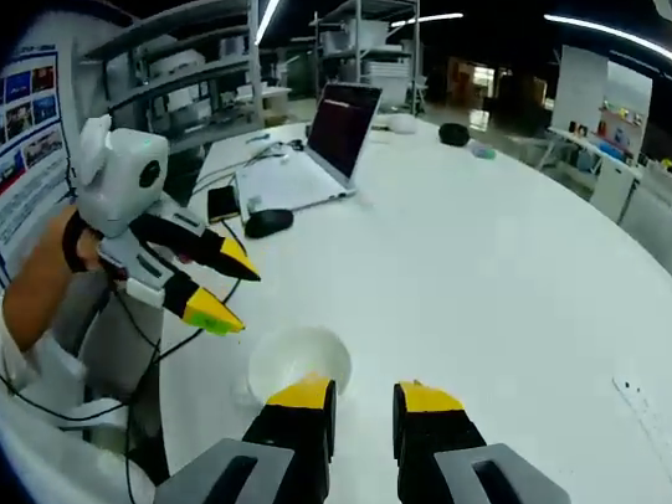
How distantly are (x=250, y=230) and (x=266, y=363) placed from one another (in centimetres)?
30.0

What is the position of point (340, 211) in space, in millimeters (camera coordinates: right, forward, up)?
(10, 545, 84)

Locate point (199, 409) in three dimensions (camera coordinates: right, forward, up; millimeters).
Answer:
(-168, 240, -182)

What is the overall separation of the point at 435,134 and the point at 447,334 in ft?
3.432

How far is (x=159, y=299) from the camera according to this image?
15.9 centimetres

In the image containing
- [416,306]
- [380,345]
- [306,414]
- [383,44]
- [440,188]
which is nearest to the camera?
[306,414]

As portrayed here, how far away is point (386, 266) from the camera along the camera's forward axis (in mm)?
407

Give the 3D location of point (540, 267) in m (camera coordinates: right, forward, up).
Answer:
(0.372, 0.373, -0.026)

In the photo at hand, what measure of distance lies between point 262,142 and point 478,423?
119.1cm

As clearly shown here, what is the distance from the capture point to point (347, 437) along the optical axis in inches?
8.52

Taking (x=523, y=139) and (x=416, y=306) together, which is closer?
(x=416, y=306)

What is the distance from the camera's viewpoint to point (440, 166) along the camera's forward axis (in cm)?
73.1

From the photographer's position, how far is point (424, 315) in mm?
327

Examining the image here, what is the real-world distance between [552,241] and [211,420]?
2.226 ft

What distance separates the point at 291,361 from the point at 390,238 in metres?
0.287

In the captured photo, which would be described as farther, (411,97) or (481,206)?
(411,97)

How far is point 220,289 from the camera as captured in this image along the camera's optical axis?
389mm

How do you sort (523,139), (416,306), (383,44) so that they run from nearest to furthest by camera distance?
(416,306) → (383,44) → (523,139)

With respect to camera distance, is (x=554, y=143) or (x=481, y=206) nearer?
(x=481, y=206)

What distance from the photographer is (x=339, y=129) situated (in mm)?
603

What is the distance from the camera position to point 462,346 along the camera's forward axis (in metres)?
0.283

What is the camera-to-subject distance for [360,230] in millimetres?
486

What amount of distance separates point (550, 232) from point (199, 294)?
0.658 m
